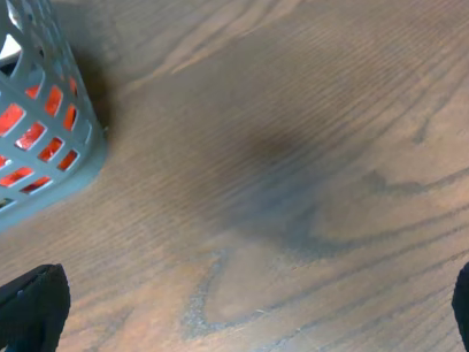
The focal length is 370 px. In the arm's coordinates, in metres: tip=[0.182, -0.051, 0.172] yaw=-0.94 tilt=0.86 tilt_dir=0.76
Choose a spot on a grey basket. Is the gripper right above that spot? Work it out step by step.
Grey basket: at (1, 142)
Going straight down, the gripper lands at: (300, 317)
Error right in the picture: about -0.166 m
Error up in the picture: about 0.091 m
Picture right, in the arm's axes = (cos(yaw), sin(yaw)) = (cos(-0.94), sin(-0.94)) = (0.590, -0.808)
Picture up, in the arm's axes = (-sin(yaw), cos(yaw)) = (0.808, 0.590)
Move = error right * picture right + error up * picture up = -0.166 * (0.590, -0.808) + 0.091 * (0.808, 0.590) = (-0.024, 0.188) m
New position = tip + move = (0.182, -0.051) + (-0.024, 0.188) = (0.158, 0.137) m
Length of the move = sqrt((-0.024)^2 + 0.188^2) = 0.190 m
Lined up (within 0.02 m)? 0.190 >= 0.02, so no
